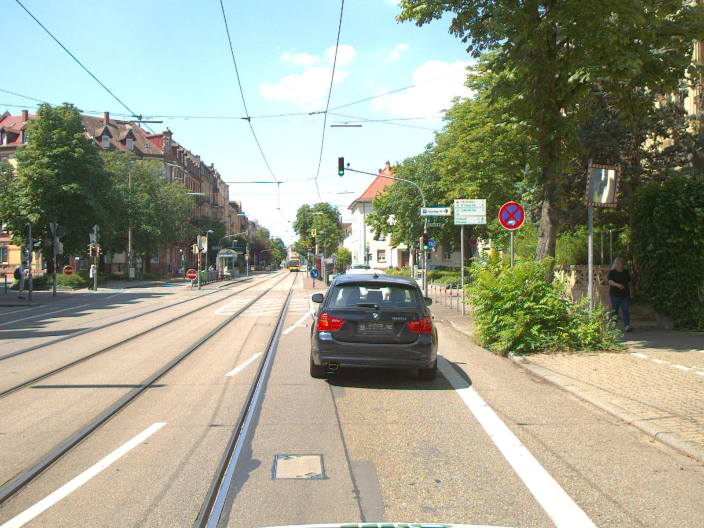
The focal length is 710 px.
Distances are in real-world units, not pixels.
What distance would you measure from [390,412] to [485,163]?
128ft

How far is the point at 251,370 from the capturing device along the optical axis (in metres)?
10.5

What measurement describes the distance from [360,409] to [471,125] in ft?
119

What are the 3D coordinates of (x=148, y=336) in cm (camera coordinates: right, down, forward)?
(-449, 153, 1571)

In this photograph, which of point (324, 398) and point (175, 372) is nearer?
point (324, 398)

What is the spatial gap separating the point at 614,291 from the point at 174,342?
9.79 m

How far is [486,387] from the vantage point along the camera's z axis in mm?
9444

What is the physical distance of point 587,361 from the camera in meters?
11.8

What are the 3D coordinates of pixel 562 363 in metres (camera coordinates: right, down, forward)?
(3.52, 1.59, 11.88)

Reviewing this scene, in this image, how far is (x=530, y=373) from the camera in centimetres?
1140

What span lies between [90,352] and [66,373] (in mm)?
2643

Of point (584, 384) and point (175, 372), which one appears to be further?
point (175, 372)

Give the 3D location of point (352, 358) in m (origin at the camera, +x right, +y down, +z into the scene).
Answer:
(0.01, 1.13, 8.92)

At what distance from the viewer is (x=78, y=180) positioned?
5450 centimetres

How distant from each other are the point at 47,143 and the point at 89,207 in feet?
18.3

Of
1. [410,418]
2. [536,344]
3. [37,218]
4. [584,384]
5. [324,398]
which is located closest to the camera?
[410,418]

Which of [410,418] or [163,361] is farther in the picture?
[163,361]

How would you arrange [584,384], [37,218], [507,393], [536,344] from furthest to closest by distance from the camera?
[37,218] > [536,344] > [584,384] > [507,393]

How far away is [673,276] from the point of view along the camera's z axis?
15.5 metres

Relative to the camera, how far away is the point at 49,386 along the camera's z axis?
30.5 feet

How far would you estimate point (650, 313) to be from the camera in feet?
60.9

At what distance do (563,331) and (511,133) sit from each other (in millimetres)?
3739

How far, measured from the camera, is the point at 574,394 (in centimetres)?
933
